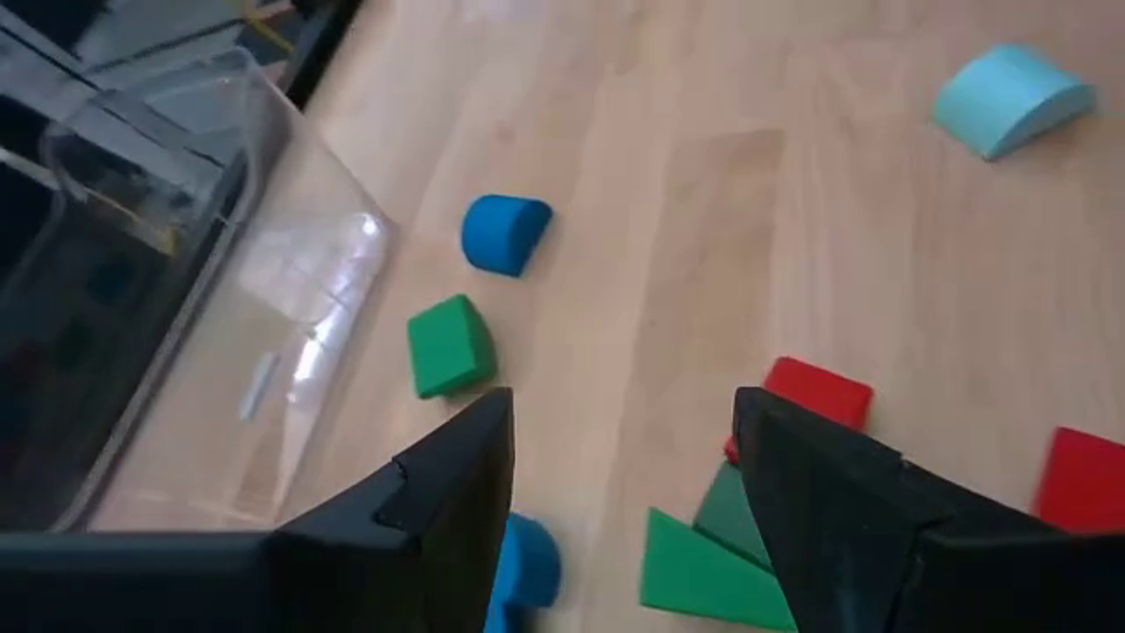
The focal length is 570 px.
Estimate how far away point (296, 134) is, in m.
0.257
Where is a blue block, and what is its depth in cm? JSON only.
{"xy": [505, 220], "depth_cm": 25.5}
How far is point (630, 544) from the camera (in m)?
0.188
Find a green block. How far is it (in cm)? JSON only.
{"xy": [447, 331], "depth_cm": 23.7}
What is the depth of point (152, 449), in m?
0.316
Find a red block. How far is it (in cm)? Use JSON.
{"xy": [1080, 500], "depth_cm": 13.8}
